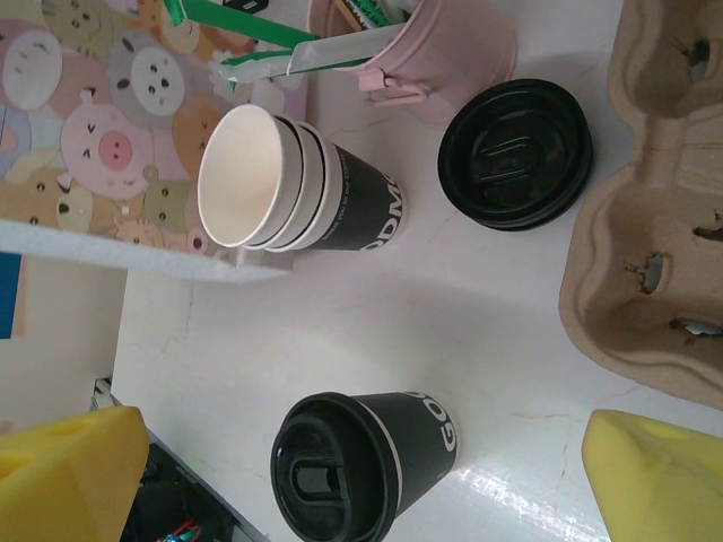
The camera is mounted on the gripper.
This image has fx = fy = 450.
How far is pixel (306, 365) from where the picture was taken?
42.5 centimetres
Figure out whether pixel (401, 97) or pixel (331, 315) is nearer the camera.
pixel (401, 97)
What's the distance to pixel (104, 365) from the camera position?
74.4 centimetres
